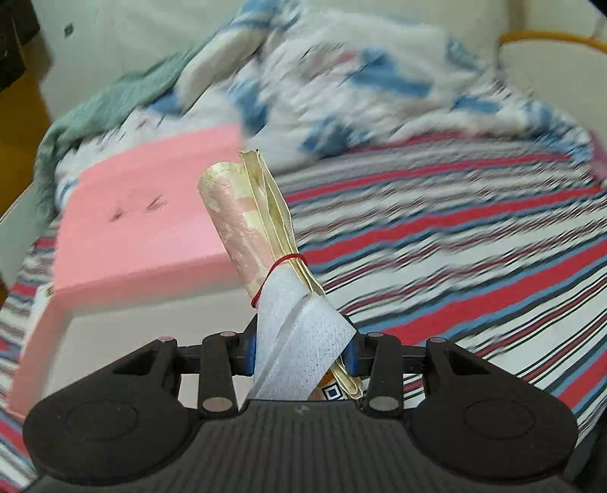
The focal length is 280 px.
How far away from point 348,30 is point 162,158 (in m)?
0.633

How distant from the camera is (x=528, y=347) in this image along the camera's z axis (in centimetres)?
23.2

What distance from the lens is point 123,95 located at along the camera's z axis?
0.552 m

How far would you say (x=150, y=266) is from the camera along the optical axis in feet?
1.135

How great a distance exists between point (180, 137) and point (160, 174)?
0.101 metres

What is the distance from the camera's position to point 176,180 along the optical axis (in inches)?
15.94

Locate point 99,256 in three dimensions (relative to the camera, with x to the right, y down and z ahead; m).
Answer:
(-0.307, 0.006, 0.352)

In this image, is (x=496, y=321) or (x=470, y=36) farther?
(x=470, y=36)

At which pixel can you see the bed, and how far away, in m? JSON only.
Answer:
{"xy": [474, 235], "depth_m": 0.373}

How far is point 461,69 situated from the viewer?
2.122ft

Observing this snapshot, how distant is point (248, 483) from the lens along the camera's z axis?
0.037 metres

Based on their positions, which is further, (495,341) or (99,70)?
(99,70)

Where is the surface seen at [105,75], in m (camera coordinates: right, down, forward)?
(-0.922, -0.834, 0.900)

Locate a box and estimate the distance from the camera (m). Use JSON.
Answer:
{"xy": [144, 227], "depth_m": 0.368}

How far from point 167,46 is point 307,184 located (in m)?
1.026

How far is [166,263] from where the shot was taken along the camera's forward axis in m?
0.347

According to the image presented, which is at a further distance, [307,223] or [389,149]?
[389,149]

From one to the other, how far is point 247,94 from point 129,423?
693mm

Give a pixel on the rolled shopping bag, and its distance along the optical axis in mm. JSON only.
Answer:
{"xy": [250, 224], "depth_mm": 135}

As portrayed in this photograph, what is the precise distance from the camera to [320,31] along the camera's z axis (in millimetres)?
568
